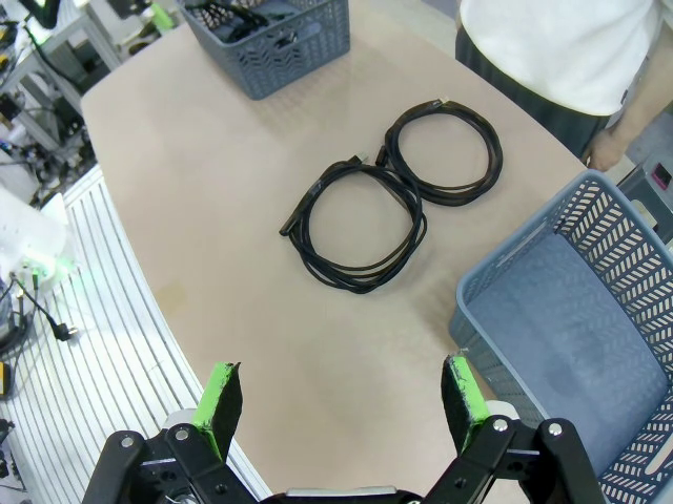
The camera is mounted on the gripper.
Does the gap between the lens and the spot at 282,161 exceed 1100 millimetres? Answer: No
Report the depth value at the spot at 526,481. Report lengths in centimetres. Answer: ~8.9 centimetres
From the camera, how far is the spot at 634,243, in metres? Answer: ~0.321 metres
